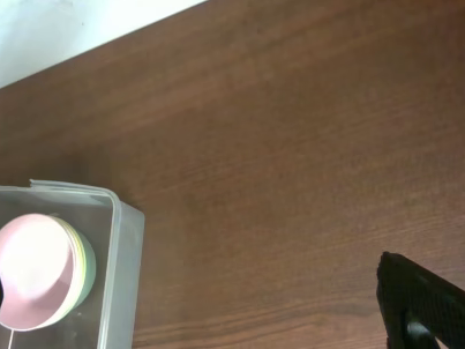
From where this photo was taken, how far away is the container @ column 112, row 290? (in meters) Digits only. 0.36
Would the gripper have to move left or right to meet the container @ column 112, row 290? left
